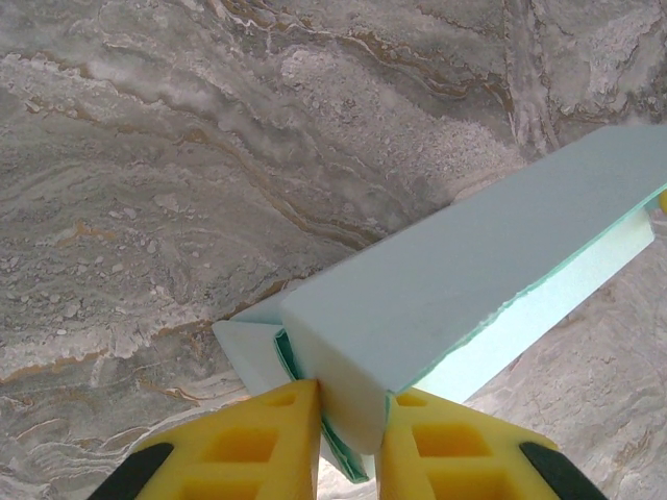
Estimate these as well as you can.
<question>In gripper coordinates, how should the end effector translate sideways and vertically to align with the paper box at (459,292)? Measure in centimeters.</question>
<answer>2.5 centimeters right and 2.5 centimeters up</answer>
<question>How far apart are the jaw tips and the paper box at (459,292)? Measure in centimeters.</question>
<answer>Around 3.6 centimeters</answer>
